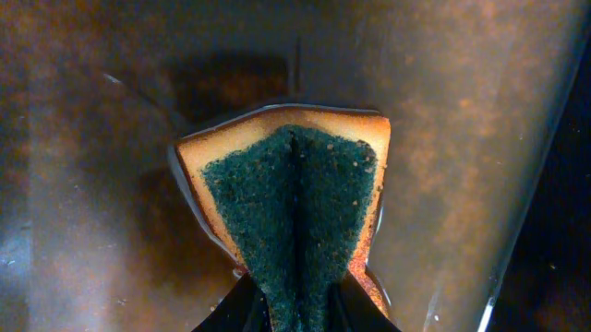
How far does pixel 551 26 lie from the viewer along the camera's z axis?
10.1 centimetres

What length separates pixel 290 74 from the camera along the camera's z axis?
0.086 m

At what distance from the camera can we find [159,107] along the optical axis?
8.2 centimetres

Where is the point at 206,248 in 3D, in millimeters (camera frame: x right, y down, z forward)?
(-29, 26, 94)

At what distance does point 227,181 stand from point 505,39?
0.330 ft

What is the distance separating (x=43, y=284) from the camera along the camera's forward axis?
8.7 cm

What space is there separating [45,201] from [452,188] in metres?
0.129

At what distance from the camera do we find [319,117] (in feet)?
0.264

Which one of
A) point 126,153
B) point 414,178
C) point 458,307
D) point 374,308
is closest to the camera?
point 374,308

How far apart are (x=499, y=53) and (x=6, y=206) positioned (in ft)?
0.508

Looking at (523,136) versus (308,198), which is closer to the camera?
(308,198)

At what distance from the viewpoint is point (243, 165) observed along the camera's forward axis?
0.243 ft

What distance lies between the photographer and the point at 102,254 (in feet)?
0.291

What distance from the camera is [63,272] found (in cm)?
8.7

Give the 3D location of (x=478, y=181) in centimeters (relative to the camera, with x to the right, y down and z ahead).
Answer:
(6.7, 0.5, 11.0)

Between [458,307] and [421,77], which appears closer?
[421,77]

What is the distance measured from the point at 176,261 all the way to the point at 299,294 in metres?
0.041
